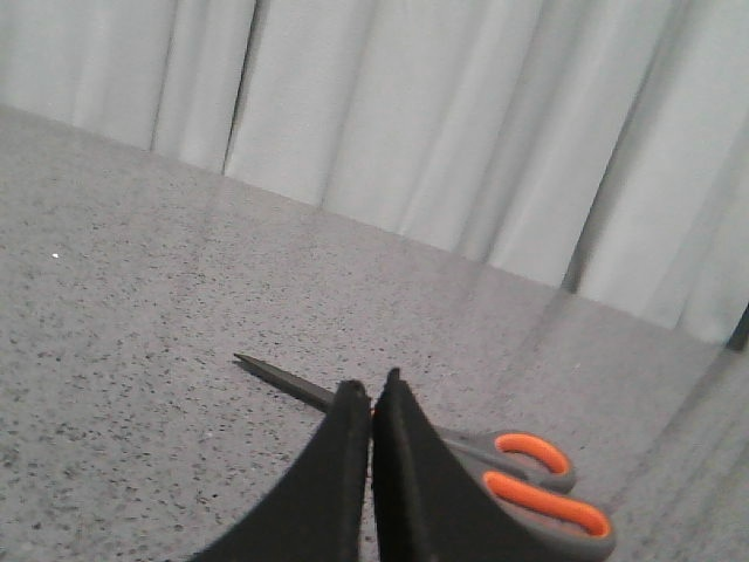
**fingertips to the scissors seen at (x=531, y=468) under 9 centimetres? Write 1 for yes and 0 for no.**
0

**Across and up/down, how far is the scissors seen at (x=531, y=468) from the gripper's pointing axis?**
right by 8.0 centimetres, down by 12.7 centimetres

